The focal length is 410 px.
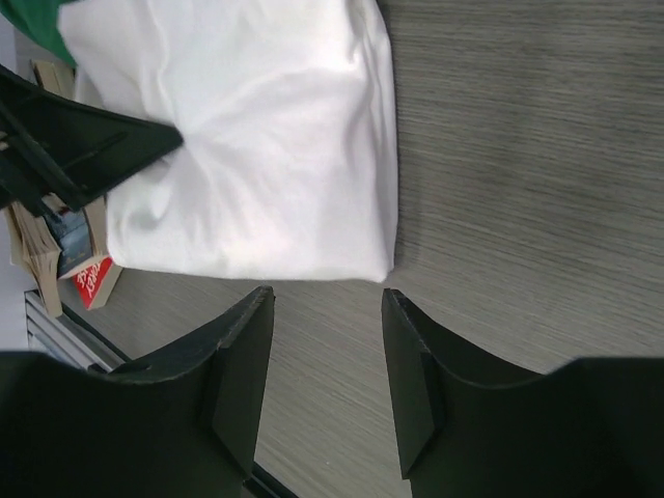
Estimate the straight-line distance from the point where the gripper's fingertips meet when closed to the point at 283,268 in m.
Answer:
0.11

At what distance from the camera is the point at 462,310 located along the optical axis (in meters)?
0.24

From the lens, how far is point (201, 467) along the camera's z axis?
7.3 cm

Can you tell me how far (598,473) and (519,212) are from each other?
0.20 metres

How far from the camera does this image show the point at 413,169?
24.5 centimetres

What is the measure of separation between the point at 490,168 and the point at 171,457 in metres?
0.21

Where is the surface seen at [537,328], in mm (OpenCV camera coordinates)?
(112, 44, 221)

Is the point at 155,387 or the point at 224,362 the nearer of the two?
the point at 155,387

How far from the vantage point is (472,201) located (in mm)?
229

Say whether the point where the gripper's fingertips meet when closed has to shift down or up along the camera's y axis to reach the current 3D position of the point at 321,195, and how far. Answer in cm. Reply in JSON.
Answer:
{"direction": "up", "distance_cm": 4.9}

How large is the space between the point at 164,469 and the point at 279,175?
0.667 feet

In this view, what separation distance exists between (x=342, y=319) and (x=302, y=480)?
16.7cm

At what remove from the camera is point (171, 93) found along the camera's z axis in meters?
0.27

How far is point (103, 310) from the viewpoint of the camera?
0.51 m

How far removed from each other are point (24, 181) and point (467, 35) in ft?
0.81

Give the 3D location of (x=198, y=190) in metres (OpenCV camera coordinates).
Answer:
(-0.092, -0.040, 0.275)

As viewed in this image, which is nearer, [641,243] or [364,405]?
[641,243]

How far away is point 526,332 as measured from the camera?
0.738 ft

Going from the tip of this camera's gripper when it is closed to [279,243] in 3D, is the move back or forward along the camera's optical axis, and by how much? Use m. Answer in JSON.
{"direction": "forward", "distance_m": 0.105}

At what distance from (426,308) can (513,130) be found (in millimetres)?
115

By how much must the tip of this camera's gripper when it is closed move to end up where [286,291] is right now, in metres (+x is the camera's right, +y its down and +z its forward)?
(-0.034, 0.016, 0.173)

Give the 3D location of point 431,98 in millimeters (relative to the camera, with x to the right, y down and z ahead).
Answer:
(56, -86, 231)

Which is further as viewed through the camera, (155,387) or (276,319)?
(276,319)

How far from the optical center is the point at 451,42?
0.22 m

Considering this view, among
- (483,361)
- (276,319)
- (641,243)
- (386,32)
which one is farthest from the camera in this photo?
(276,319)

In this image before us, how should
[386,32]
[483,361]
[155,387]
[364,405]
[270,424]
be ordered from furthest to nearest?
[270,424] → [364,405] → [386,32] → [483,361] → [155,387]

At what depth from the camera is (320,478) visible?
1.119 feet
